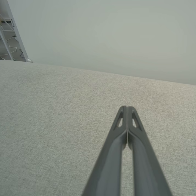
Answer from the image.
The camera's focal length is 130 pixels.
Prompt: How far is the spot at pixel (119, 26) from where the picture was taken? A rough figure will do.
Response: 21 inches.

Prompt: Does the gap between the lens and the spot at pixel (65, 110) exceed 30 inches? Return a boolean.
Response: False

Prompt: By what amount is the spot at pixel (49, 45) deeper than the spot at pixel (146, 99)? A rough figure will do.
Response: 16 inches.

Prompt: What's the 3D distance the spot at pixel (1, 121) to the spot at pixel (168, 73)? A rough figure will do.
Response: 24 inches.

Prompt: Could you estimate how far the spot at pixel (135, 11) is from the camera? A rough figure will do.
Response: 19 inches.

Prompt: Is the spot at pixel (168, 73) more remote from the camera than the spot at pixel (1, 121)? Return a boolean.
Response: True

